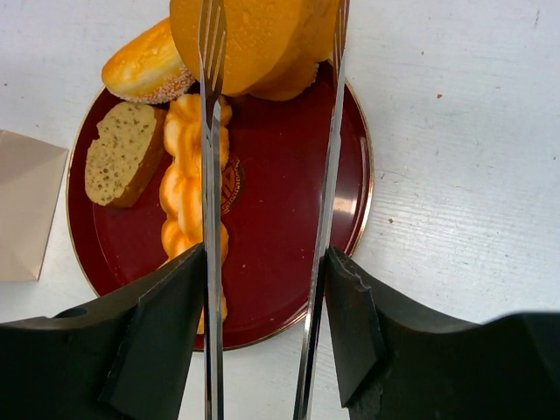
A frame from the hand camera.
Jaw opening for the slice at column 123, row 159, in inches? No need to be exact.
Somewhere near 3 in.
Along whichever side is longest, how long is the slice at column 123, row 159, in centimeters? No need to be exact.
Somewhere around 11 cm.
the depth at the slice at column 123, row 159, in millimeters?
The depth is 332 mm.
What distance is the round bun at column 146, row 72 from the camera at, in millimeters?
The round bun at column 146, row 72 sits about 298 mm away.
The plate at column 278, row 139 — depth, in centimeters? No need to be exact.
Roughly 31 cm from the viewpoint.
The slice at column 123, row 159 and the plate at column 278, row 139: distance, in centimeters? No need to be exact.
roughly 15 cm
